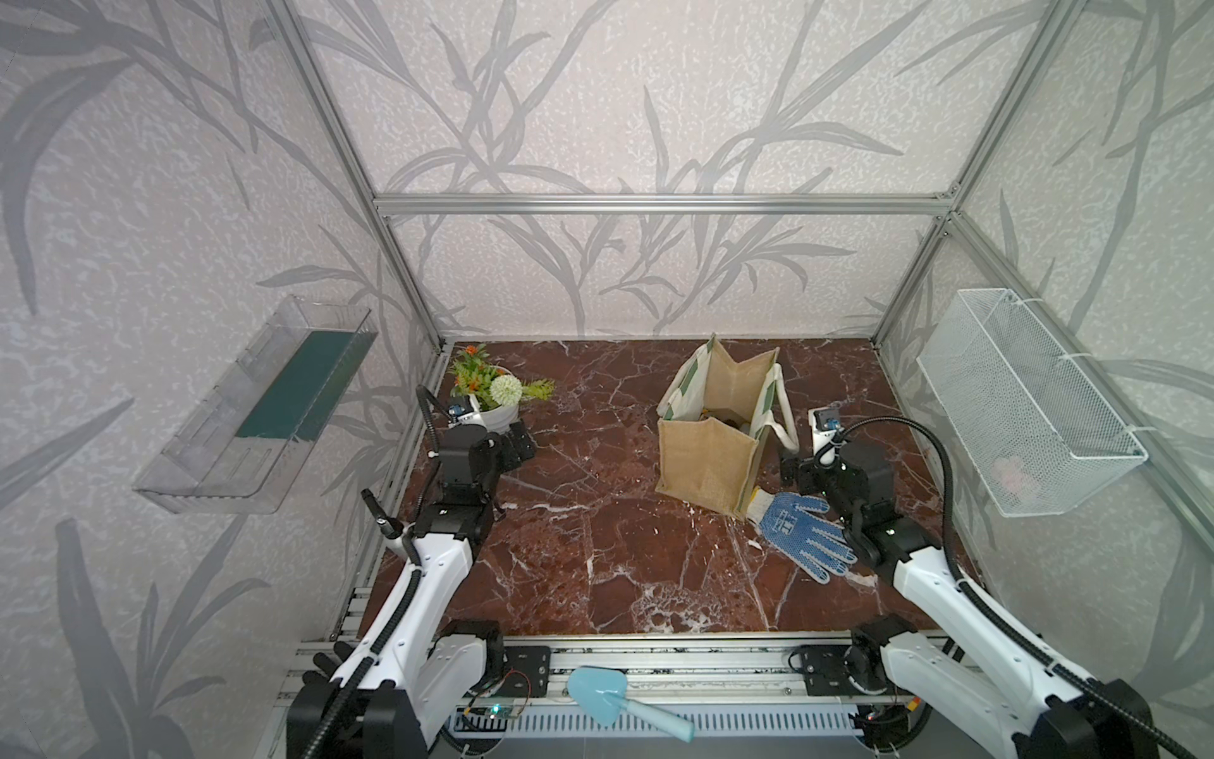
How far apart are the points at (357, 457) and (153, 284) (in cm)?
48.2
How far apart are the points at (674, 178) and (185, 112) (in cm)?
74.2
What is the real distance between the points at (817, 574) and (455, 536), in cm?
63.8
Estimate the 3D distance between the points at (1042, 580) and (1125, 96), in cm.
74.4
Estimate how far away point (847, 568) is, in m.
0.86
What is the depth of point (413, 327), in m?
1.18
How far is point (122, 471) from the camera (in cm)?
51.8
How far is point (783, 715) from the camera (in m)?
0.71
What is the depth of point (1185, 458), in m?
0.58
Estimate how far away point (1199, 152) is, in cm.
56.7
